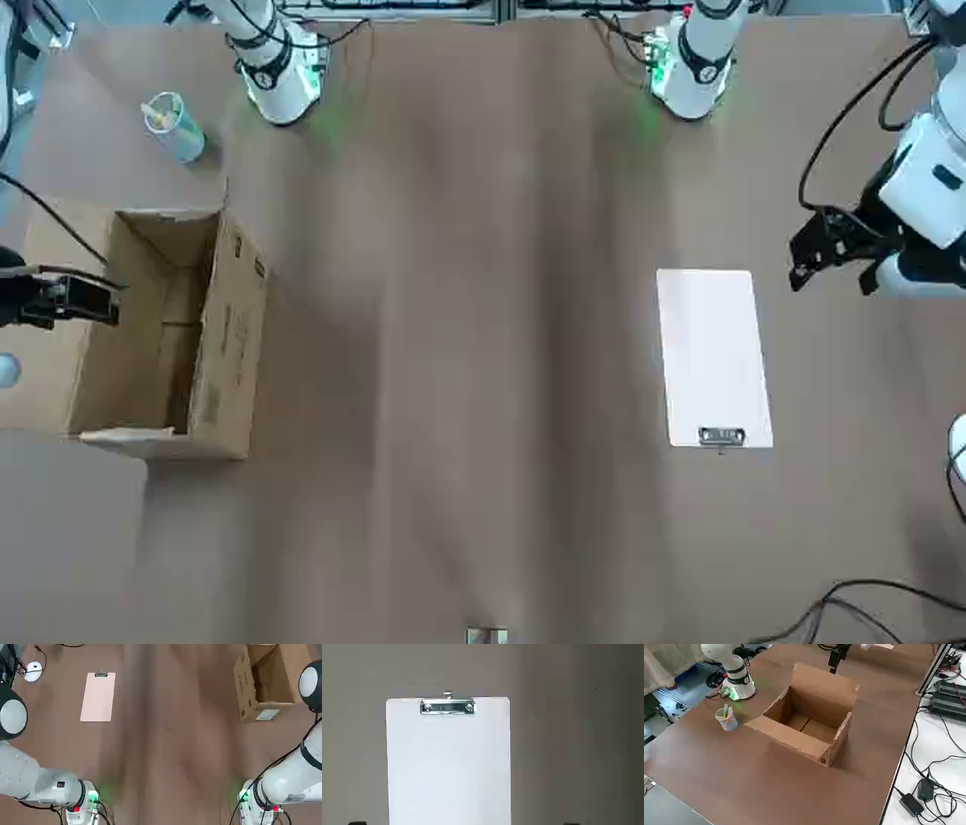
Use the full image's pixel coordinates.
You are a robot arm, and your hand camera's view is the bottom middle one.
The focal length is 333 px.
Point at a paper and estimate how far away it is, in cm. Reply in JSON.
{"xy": [448, 780], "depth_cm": 60.3}
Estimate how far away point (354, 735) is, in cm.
60.0
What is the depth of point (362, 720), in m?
0.599
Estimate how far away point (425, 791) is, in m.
0.603
